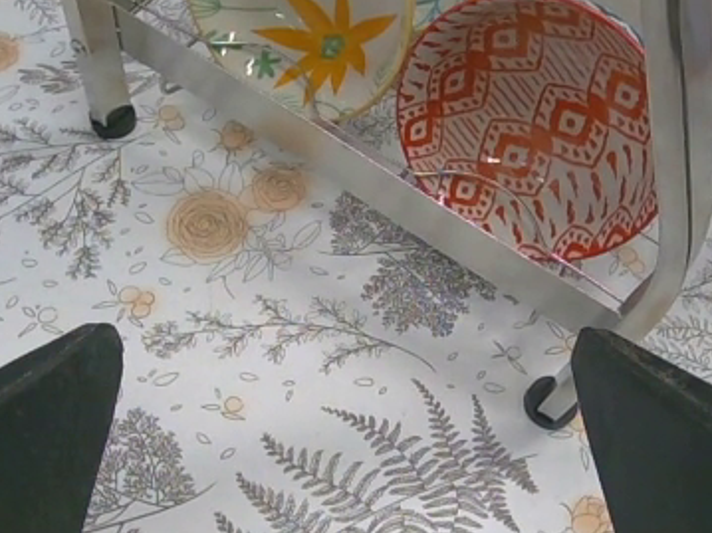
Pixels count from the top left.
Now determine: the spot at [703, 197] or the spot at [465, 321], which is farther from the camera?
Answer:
spot at [465, 321]
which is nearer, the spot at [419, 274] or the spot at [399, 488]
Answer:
spot at [399, 488]
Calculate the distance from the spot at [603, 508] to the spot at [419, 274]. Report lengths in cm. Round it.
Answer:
13
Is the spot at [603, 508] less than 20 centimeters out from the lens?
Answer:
no
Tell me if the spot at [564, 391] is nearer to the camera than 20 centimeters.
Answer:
no
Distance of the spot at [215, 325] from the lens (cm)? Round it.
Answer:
36
